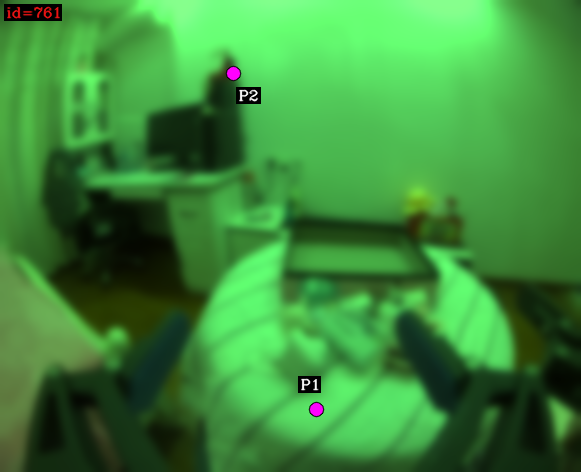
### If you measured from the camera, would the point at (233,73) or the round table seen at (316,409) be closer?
The round table seen at (316,409) is closer.

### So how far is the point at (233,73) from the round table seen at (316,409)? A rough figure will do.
It's about 1.7 m.

